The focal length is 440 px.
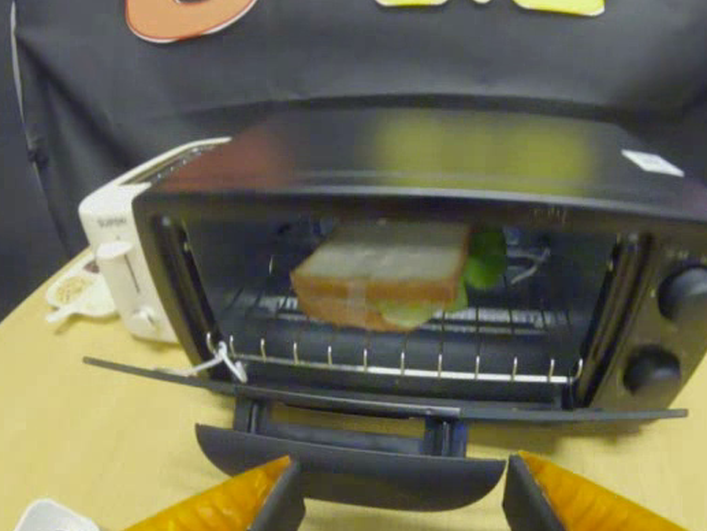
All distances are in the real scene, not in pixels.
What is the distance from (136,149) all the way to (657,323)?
850mm

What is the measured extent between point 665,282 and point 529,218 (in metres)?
0.081

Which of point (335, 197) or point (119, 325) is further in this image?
point (119, 325)

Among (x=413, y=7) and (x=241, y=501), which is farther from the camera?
(x=413, y=7)

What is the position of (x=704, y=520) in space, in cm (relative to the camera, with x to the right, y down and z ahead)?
(22.8, 19.4, 16.9)

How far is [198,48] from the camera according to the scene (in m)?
0.649

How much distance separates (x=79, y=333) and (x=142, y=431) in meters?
0.200

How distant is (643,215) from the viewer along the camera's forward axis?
162mm

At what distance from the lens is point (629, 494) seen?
20.9 cm

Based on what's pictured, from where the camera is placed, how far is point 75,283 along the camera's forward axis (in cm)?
48.4

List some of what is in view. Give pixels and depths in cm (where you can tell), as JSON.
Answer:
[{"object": "white appliance", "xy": [123, 266], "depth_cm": 33.5}, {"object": "sandwich", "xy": [383, 273]}, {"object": "open door", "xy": [348, 470], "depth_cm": 15.8}, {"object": "open toaster oven", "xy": [454, 262]}]

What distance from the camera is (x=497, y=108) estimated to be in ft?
2.095

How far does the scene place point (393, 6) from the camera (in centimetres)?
58.9

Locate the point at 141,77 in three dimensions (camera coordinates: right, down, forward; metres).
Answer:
(-0.404, -0.402, 0.676)

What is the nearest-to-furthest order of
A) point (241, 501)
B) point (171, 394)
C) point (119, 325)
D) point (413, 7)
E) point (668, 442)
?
point (241, 501) < point (668, 442) < point (171, 394) < point (119, 325) < point (413, 7)

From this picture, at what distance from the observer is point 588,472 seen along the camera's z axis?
232 mm

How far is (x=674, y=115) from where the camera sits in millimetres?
572

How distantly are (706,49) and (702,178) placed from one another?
0.955 feet
